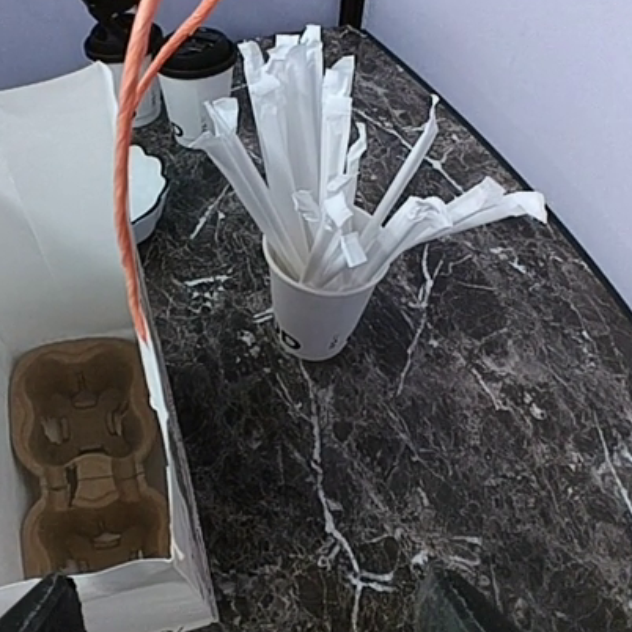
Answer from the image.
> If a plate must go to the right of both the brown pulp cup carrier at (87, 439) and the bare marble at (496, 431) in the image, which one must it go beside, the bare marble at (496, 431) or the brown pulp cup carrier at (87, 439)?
the bare marble
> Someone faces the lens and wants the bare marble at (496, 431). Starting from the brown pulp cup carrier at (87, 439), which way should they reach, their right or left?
left
